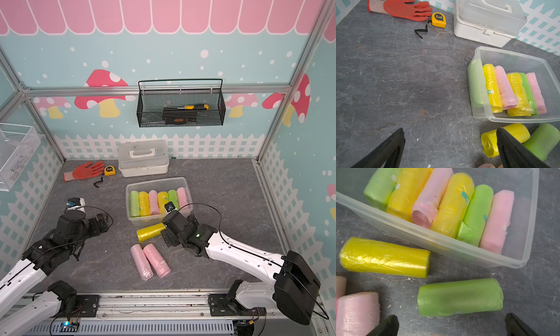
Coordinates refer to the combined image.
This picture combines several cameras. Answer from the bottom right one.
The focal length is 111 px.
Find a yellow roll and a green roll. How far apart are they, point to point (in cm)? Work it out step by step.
Yellow roll: at (383, 258), depth ≈ 17.3 cm
Green roll: at (460, 297), depth ≈ 18.1 cm
Offset in the image plane ≈ 13.4 cm
Depth offset = 18.1 - 17.3 = 0.8 cm
Total distance = √(offset in the image plane² + depth offset²) = √(13.4² + 0.8²) = 13.4 cm
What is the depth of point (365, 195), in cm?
19.3
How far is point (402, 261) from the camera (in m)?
0.176
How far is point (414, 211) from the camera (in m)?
0.190
